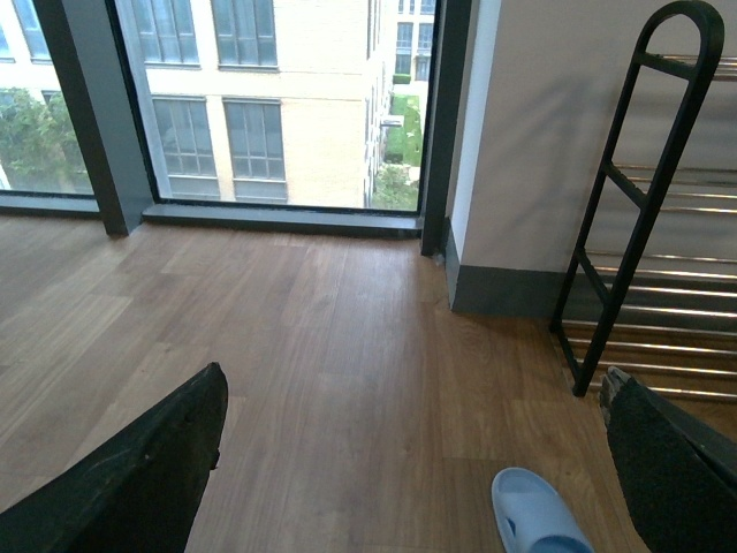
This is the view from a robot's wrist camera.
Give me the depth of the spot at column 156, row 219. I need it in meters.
1.366 m
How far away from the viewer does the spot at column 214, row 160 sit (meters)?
1.406 m
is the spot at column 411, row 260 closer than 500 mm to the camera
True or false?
false
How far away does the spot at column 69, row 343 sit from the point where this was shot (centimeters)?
87.7 cm
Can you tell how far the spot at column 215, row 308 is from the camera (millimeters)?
980 mm
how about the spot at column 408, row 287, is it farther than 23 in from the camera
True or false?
true
